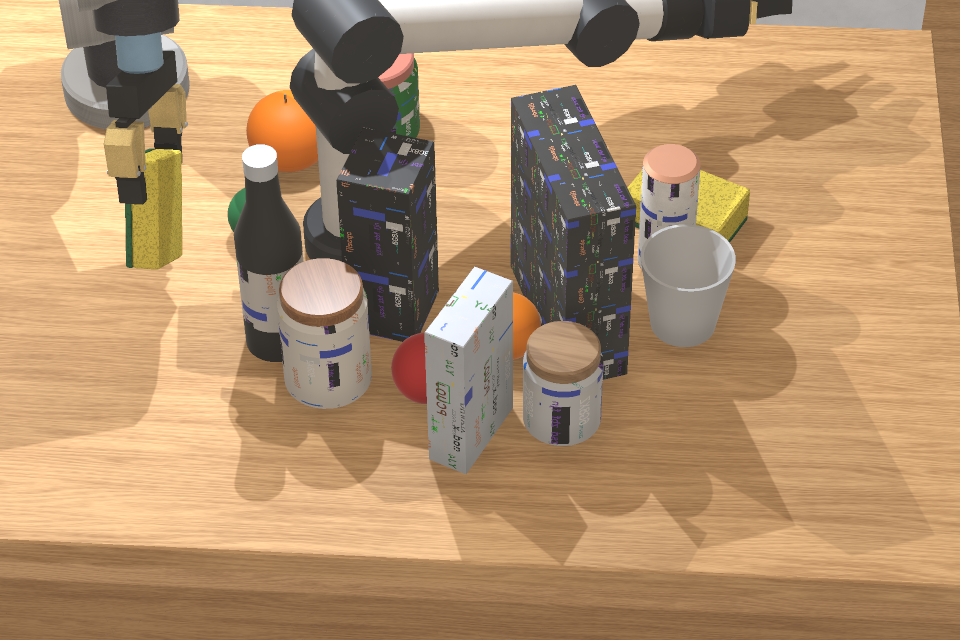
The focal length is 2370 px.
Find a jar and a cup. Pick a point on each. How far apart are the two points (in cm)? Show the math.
Jar: pixel (324, 333), depth ≈ 207.9 cm
Cup: pixel (686, 282), depth ≈ 223.1 cm
Gap in the image plane ≈ 33.4 cm
Depth gap = 223.1 - 207.9 = 15.2 cm
Straight-line distance = sqrt(gap in the image plane^2 + depth gap^2) = sqrt(33.4^2 + 15.2^2) = 36.7 cm
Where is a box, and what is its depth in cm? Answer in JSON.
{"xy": [469, 369], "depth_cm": 201.4}
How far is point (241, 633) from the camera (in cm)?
308.8
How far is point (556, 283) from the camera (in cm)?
210.8
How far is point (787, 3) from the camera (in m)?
2.383
